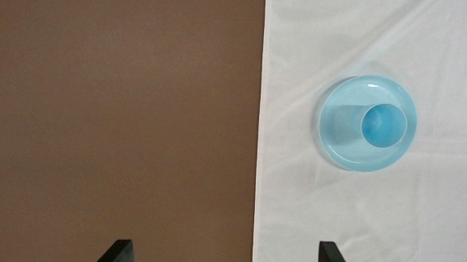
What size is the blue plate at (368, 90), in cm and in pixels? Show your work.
Actual size ≈ 18.4 cm
Edges: (319, 123), (416, 123)
Apparent size = 416 − 319 = 97 px
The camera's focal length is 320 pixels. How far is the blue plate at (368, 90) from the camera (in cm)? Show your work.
Depth = focal length × actual size ÷ apparent size = 320 × 18.4 ÷ 97 = 60.7 cm
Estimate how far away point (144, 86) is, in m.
0.608
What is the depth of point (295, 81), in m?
0.596
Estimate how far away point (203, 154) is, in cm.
62.8
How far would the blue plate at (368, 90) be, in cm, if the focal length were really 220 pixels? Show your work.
Depth = focal length × actual size ÷ apparent size = 220 × 18.4 ÷ 97 = 41.7 cm
